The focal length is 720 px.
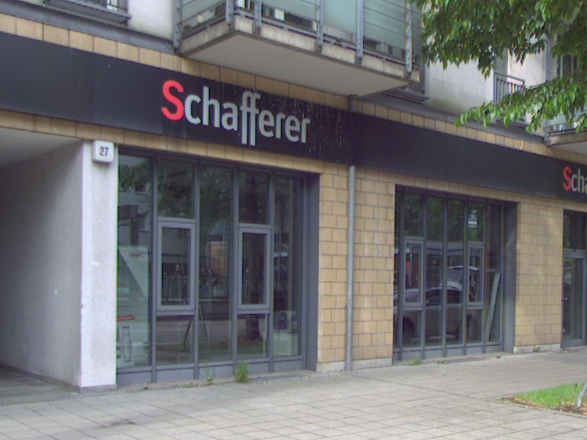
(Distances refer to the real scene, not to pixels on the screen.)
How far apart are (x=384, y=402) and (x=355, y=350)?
3036 mm

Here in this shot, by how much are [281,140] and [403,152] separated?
8.34 feet

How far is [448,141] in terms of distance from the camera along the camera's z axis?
12883 mm

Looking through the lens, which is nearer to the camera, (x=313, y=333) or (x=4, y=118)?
(x=4, y=118)

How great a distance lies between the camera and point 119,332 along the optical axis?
10558 mm

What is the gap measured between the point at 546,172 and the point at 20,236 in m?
10.2

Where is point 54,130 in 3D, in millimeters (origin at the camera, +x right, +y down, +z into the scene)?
(-2759, -971, 8589)

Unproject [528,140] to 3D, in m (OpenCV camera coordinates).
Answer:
(4.75, -1.52, 14.69)

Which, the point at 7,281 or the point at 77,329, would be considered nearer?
the point at 77,329

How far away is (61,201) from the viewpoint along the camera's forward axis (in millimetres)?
9361

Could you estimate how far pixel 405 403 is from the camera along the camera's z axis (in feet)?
27.4

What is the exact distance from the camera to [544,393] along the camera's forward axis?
9.13 m

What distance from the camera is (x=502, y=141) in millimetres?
14162

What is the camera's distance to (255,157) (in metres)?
10.4

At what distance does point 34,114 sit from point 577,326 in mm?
14198

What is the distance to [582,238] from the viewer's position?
17.8 m

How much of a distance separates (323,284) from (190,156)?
2.76m

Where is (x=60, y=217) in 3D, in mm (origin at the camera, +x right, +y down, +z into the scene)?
(-2968, -11, 9383)

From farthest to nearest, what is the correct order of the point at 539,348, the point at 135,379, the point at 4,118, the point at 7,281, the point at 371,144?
the point at 539,348 > the point at 371,144 > the point at 7,281 > the point at 135,379 > the point at 4,118

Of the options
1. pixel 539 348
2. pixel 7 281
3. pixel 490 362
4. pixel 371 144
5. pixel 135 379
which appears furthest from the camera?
pixel 539 348

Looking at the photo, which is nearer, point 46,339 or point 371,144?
point 46,339

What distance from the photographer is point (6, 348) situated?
1088cm

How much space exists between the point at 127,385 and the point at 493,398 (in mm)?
4625
